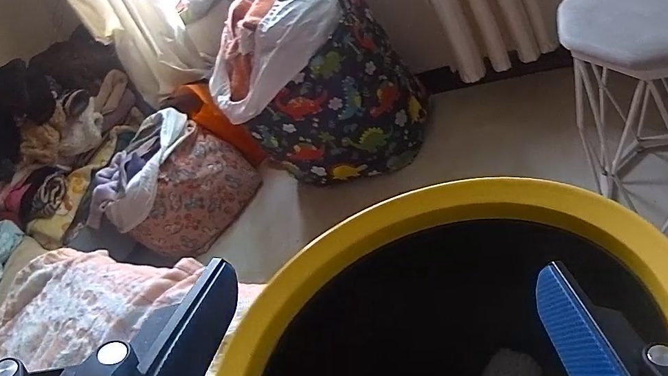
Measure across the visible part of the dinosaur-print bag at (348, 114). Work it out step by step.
Physical span ≈ 49.6 cm
Edges: (302, 181), (393, 50)
Apparent span = √((393 - 302)² + (181 - 50)²) = 160 px
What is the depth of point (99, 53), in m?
1.597
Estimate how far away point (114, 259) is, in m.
1.414
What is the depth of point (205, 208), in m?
1.387
